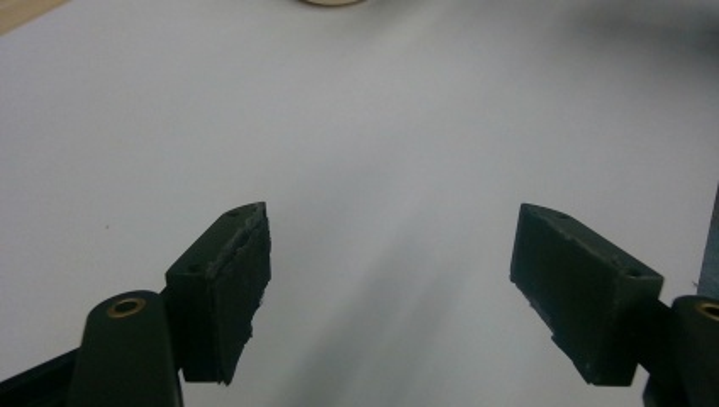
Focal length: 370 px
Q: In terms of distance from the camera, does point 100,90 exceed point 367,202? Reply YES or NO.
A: YES
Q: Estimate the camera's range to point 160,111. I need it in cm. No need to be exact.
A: 26
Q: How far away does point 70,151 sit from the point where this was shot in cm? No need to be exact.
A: 24
